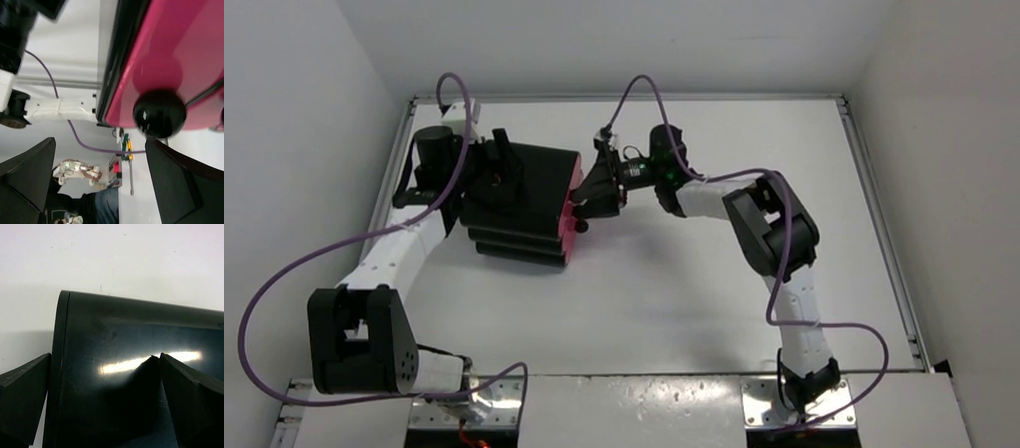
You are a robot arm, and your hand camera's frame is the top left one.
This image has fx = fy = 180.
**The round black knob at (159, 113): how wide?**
2.9 cm

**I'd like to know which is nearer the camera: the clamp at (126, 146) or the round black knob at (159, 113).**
the round black knob

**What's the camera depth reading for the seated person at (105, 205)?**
104.2 cm

